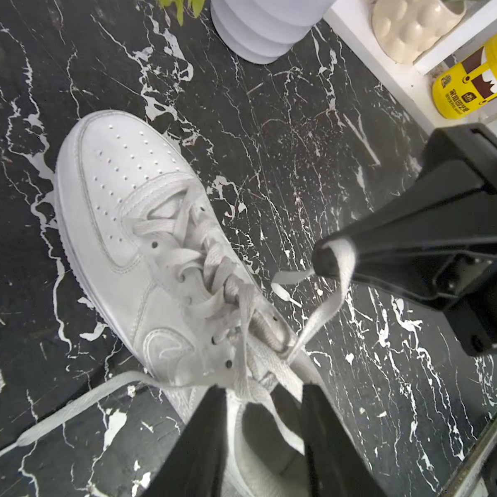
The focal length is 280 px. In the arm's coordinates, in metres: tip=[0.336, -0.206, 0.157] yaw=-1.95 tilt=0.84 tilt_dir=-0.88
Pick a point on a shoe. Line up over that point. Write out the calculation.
Shoe: pixel (166, 282)
Spot straight below the gripper: (224, 377)
Error right in the picture: about -0.025 m
Error up in the picture: about 0.045 m
Picture right, in the arm's axes = (cos(yaw), sin(yaw)) = (cos(-1.95), sin(-1.95)) = (-0.370, -0.929)
Picture up, in the arm's axes = (-sin(yaw), cos(yaw)) = (0.929, -0.370)
Move = error right * picture right + error up * picture up = -0.025 * (-0.370, -0.929) + 0.045 * (0.929, -0.370) = (0.051, 0.007) m
New position = tip + move = (0.336, -0.206) + (0.051, 0.007) = (0.387, -0.199) m
Length of the move = sqrt(0.051^2 + 0.007^2) = 0.051 m
Lined up to begin with (within 0.02 m)? 0.051 >= 0.02, so no
